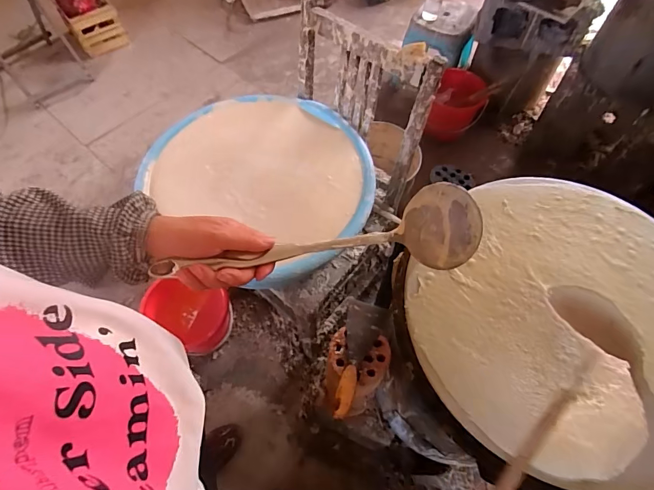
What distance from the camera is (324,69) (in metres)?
2.14

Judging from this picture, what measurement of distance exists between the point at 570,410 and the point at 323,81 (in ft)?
6.57

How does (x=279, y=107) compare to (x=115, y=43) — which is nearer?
(x=279, y=107)

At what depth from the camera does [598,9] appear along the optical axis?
1440 millimetres

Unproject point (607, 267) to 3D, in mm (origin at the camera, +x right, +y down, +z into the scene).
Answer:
(356, 28, 507)

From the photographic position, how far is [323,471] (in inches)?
46.29

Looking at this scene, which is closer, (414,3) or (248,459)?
(248,459)

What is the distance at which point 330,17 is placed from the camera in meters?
0.87

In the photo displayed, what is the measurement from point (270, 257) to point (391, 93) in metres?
1.81

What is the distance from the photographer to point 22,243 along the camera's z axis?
36.1 centimetres

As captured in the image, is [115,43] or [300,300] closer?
[300,300]

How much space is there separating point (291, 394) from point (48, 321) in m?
1.13

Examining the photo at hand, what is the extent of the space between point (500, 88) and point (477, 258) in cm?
141.5

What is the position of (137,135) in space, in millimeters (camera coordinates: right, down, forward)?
(-920, -530, 1937)

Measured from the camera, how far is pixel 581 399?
43.3cm

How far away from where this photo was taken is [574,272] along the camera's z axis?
0.50m

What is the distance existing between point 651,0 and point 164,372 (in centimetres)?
165.9

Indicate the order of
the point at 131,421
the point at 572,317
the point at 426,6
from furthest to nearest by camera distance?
the point at 426,6 > the point at 572,317 > the point at 131,421

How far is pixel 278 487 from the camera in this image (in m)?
1.15

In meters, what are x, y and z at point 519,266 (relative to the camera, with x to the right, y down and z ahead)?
(0.246, 0.028, 0.510)

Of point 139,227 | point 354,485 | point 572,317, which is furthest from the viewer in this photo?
point 354,485

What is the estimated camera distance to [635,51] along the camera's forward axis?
52.39 inches

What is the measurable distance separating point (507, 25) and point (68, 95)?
2142mm
